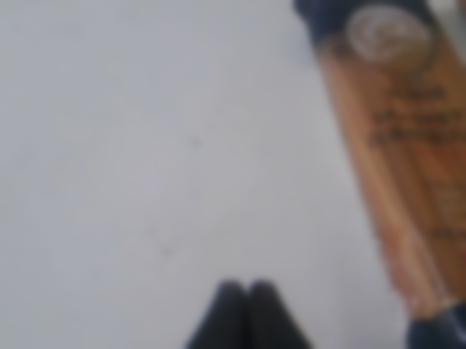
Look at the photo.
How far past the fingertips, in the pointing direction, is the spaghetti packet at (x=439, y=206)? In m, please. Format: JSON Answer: {"answer_m": 0.084}
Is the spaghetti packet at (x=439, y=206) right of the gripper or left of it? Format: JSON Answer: {"answer": "right"}
